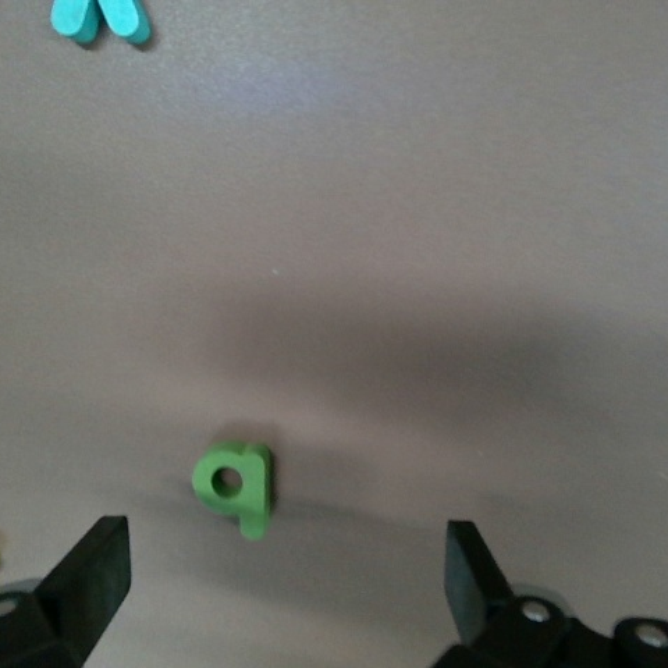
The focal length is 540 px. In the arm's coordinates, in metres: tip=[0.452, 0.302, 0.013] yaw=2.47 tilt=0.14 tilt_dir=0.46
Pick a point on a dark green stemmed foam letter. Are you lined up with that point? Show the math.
Dark green stemmed foam letter: pixel (235, 483)
Going straight down, the gripper lands at: (299, 496)
Gap right in the image ≈ -0.021 m
Gap up in the image ≈ 0.006 m
Image right, in the arm's axes = (cos(yaw), sin(yaw)) = (cos(2.47), sin(2.47)) = (-0.783, 0.622)
Image up, in the arm's axes = (-sin(yaw), cos(yaw)) = (-0.622, -0.783)
Move = gap right · image right + gap up · image up = -0.021 · (-0.783, 0.622) + 0.006 · (-0.622, -0.783) = (0.013, -0.018) m
New position = tip + move = (0.452, 0.302) + (0.013, -0.018) = (0.465, 0.284) m
Length of the move = √(0.013² + (-0.018)²) = 0.022 m
Lined up (within 0.02 m)? 0.022 ≥ 0.02, so no
